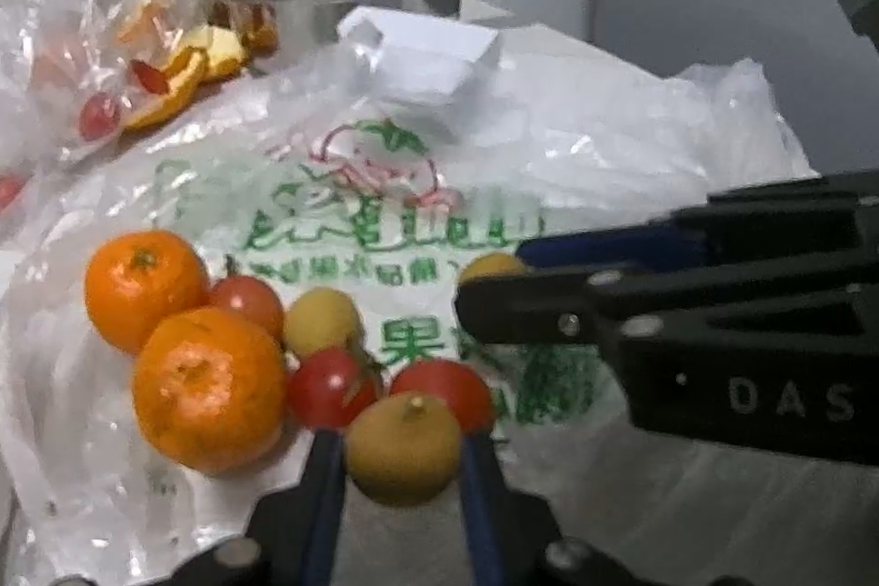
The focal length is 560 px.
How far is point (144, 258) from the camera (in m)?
0.161
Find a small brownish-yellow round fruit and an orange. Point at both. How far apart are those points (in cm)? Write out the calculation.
Small brownish-yellow round fruit: pixel (404, 447), depth ≈ 11.3 cm
Orange: pixel (207, 373), depth ≈ 13.2 cm
Difference across the image ≈ 5.0 cm
Depth difference = 13.2 - 11.3 = 1.9 cm
Total distance = sqrt(difference across the image^2 + depth difference^2) = sqrt(5.0^2 + 1.9^2) = 5.3 cm
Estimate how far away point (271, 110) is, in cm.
20.4
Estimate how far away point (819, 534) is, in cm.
12.2
